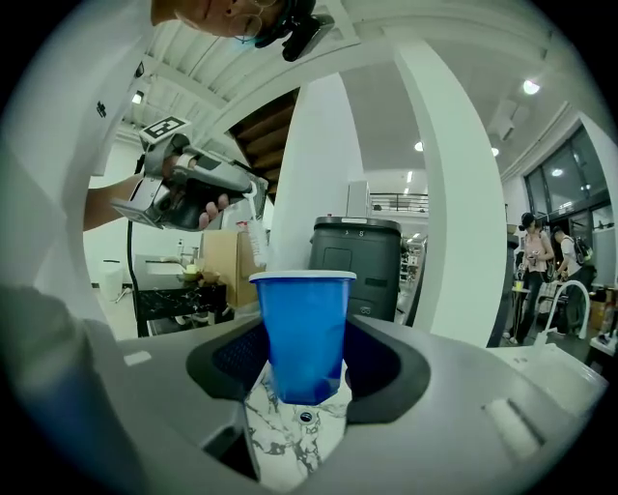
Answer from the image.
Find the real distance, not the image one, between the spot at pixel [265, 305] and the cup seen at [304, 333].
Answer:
2.7 cm
